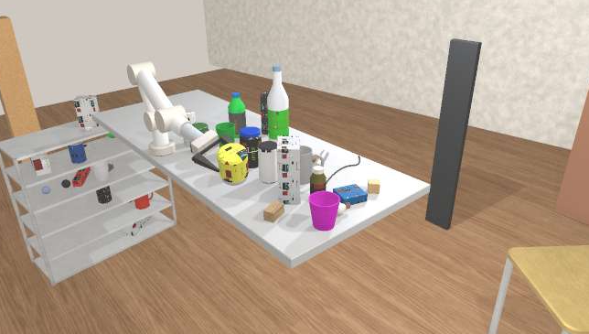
Q1. Depth to the box @ [351, 194], please. Give it in cm. Number only.
A1. 131

Q2. Is the jar @ [233, 164] nearer the camera than the bottle @ [237, 113] is?
A2. yes

Q3. So how far away from us is the surface at [202, 162] in this picture in cm? Number only.
A3. 126

Q4. Which object, the surface at [317, 220] or the surface at [202, 113], has more distance to the camera?
A4. surface at [202, 113]

Q5. Check whether the distance from the camera to the surface at [189, 136] exceeds 280cm.
A5. no

Q6. How far into the scene is the surface at [331, 163], counting from the camera in cm? Number only.
A6. 155

Q7. Which sits further from the lens, the surface at [133, 81] or the surface at [288, 199]?
A7. surface at [133, 81]

Q8. distance from the bottle @ [237, 113] to the jar @ [233, 164] in cm? Number only.
A8. 55

